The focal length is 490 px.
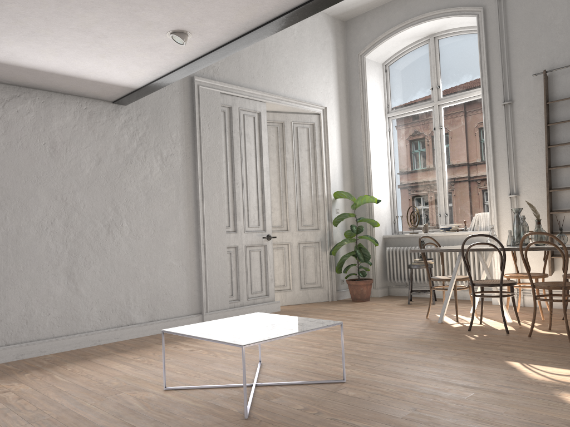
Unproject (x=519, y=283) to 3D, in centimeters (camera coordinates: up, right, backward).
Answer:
(-74, 263, -555)

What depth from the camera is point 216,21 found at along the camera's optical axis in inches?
133

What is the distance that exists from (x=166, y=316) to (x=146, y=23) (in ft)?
10.5

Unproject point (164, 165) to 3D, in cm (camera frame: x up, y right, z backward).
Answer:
(58, -135, -552)

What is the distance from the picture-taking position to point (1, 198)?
14.3 feet

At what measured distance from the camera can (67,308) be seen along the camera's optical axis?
469cm

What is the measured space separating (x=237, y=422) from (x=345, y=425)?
569 millimetres

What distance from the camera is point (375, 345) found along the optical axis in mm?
4263

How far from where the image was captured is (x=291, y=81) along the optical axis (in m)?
7.04

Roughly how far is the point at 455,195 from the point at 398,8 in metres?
2.89

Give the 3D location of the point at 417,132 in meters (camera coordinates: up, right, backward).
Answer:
(1.32, 2.05, -7.63)

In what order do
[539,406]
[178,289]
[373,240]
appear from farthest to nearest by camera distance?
[373,240]
[178,289]
[539,406]

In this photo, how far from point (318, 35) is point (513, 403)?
6.18 meters

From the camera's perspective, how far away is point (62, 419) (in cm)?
278

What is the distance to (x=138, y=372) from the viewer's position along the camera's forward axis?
3.72 metres

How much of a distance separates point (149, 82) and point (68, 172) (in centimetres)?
120

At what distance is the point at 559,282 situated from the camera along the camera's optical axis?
4482 mm

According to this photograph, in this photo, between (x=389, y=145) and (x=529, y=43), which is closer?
(x=529, y=43)

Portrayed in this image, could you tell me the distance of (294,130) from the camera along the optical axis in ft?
23.9

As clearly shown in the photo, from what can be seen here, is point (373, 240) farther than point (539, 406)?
Yes

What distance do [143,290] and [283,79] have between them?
138 inches

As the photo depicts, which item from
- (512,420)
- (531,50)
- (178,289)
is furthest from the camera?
(531,50)

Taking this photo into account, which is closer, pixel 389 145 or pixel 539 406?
pixel 539 406
